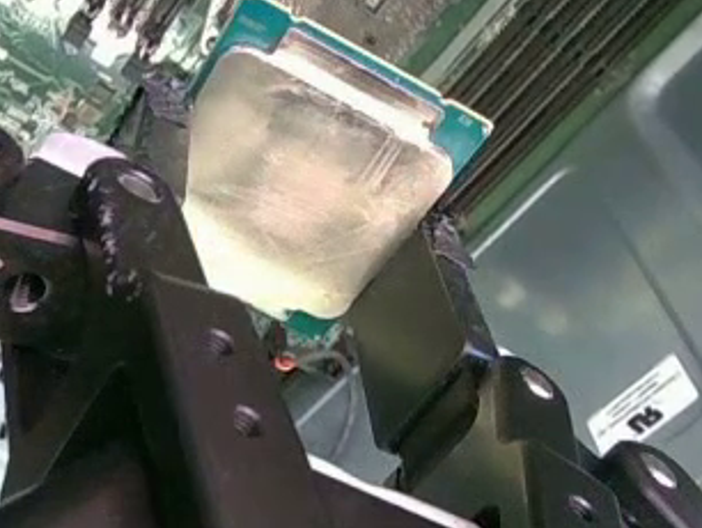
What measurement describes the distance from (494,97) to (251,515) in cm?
25.6

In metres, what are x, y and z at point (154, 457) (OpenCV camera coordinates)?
(-0.017, 0.016, 0.075)

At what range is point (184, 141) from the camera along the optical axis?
13.1 cm

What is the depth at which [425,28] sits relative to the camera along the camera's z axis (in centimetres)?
28.9

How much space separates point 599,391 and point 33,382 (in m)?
0.187

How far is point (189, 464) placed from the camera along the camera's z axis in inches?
2.78

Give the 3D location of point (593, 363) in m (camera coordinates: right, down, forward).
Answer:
(0.067, 0.028, 0.266)

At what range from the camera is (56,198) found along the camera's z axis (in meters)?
0.110

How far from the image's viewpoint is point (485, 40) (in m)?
0.296

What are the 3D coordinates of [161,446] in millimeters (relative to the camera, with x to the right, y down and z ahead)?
(-16, 15, 75)

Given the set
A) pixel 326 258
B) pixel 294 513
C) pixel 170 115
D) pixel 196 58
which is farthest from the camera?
pixel 196 58

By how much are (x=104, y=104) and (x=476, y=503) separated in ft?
0.750

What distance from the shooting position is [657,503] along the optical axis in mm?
112

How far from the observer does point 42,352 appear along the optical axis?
105mm

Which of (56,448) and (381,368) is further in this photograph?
(381,368)

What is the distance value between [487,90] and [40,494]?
10.13 inches

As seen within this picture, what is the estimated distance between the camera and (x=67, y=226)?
0.108 meters

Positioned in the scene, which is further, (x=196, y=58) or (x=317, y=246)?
(x=196, y=58)

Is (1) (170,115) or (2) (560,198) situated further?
(2) (560,198)

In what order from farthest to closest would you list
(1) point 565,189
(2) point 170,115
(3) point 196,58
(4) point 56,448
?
(1) point 565,189
(3) point 196,58
(2) point 170,115
(4) point 56,448

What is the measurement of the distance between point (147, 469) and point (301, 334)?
0.091m

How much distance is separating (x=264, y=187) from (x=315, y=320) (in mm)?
30

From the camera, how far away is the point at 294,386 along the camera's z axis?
0.393m
